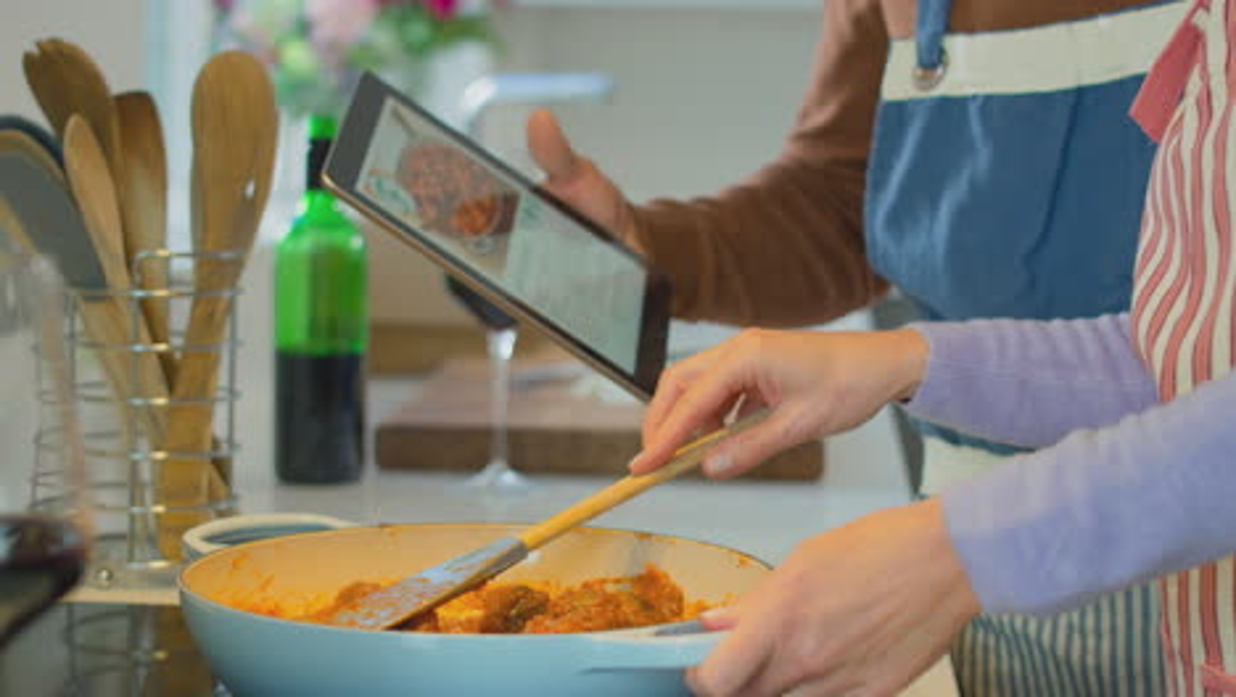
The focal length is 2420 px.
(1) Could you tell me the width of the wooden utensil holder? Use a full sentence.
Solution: The width across the wooden utensil holder works out to 0.11 m.
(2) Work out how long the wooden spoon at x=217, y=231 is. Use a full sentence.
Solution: Based on the photo, the length of the wooden spoon at x=217, y=231 is estimated at 0.29 m.
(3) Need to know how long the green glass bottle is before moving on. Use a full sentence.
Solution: Taking its longest dimension, the green glass bottle measures about 0.28 m.
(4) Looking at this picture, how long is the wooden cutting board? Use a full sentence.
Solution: In real life, the wooden cutting board is about 0.35 m long.
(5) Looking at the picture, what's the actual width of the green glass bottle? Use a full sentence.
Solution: The real-world width of the green glass bottle is close to 0.07 m.
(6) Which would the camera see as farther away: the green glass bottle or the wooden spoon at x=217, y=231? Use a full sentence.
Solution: Comparing the wooden spoon at x=217, y=231 and the green glass bottle, the more distant object is the green glass bottle.
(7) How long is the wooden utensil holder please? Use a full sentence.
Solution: The estimate for the length of the wooden utensil holder is 0.20 m.
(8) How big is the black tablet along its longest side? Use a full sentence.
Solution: Physically, the black tablet is about 0.24 m in length.
